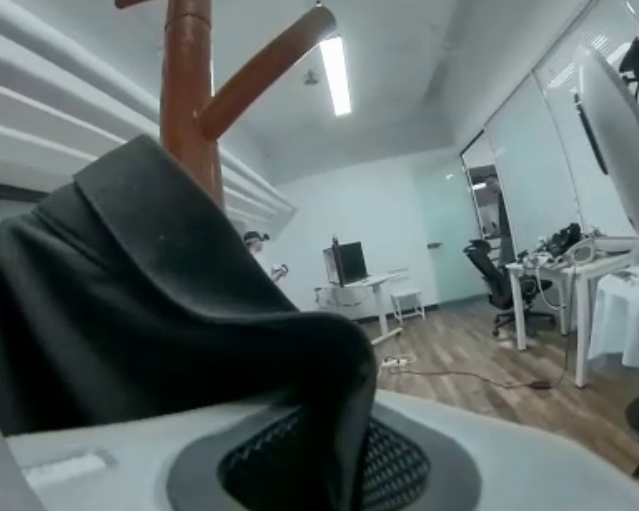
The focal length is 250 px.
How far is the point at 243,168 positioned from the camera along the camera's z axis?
7.343 ft

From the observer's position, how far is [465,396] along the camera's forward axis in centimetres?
150.3

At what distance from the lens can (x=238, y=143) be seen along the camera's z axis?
3.37 m

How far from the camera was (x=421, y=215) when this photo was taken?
3.94 metres

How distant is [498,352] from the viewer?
1968mm

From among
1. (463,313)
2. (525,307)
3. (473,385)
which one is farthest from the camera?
(463,313)

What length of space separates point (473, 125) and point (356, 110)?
1.87 meters

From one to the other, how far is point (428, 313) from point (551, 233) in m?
2.23

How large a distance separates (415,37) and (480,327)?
364.9 cm

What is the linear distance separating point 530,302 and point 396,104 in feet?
11.88

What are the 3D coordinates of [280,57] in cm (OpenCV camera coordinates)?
(-2.1, -10.4, 11.2)

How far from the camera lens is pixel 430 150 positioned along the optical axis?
12.856ft

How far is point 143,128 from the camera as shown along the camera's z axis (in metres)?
1.27

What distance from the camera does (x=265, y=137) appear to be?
4.04 m

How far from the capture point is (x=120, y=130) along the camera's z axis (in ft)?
3.87

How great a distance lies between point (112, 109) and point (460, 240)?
4.45 meters

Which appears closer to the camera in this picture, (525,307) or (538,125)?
(538,125)

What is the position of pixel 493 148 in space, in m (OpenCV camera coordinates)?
(2.245, -1.406, 2.745)

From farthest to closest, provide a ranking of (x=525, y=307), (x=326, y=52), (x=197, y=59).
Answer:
(x=525, y=307), (x=326, y=52), (x=197, y=59)

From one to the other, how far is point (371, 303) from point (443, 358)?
179.9cm

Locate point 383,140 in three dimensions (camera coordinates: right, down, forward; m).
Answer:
(1.092, -1.984, 4.053)

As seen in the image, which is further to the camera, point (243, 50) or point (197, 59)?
point (243, 50)
